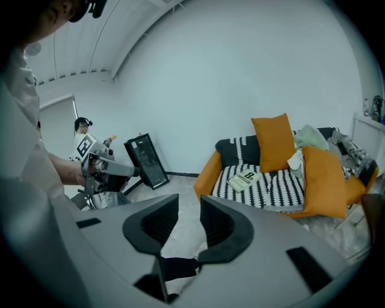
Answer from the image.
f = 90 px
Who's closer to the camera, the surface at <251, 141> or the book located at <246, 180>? the book located at <246, 180>
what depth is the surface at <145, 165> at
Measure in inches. 58.3 in
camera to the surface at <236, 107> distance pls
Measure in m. 0.849 m
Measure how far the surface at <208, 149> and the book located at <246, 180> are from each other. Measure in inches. 26.2 in
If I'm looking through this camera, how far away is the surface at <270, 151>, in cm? 64.8 cm
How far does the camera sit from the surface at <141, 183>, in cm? 197.5 cm
